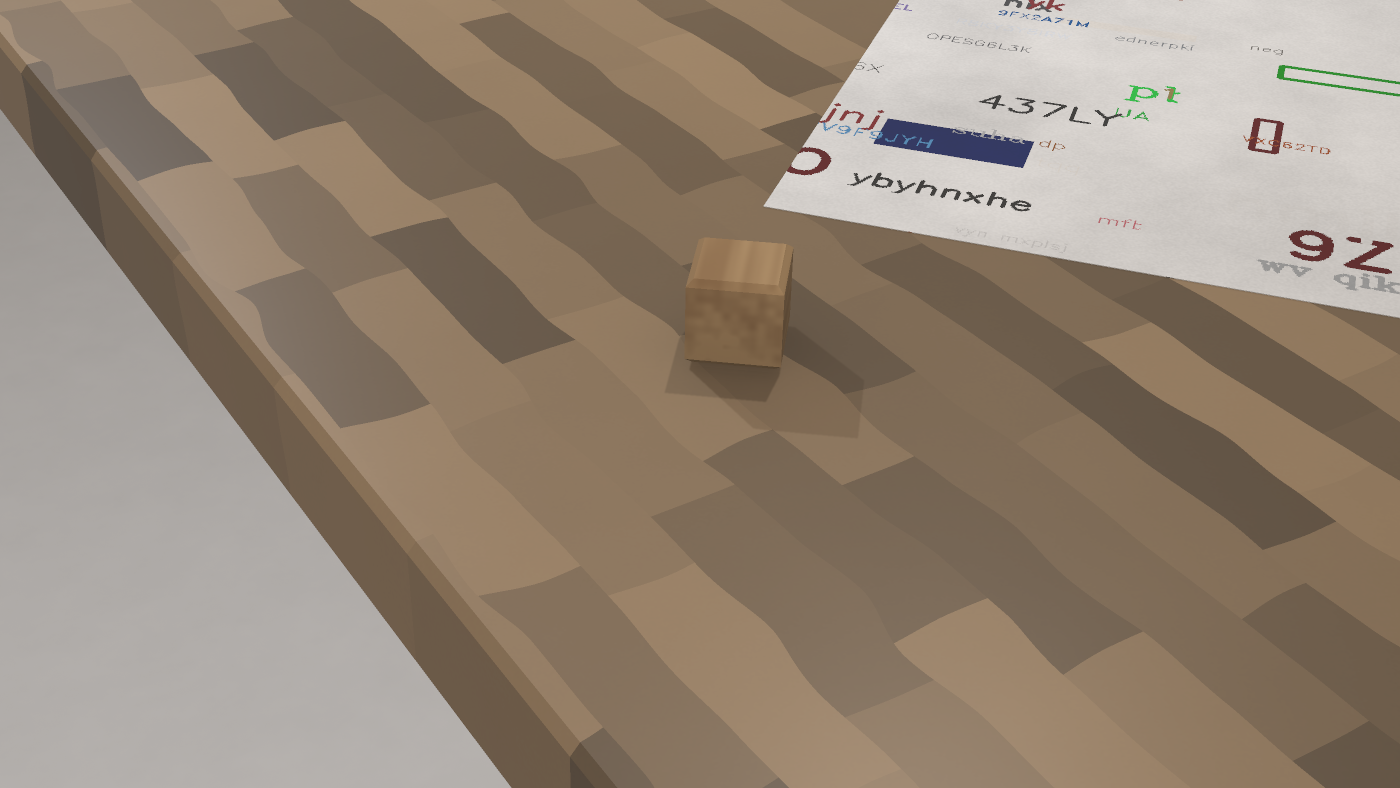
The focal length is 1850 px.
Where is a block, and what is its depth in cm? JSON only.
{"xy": [738, 302], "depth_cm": 37.3}
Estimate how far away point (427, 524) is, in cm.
33.7
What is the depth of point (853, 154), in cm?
46.4
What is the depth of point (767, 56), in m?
0.514
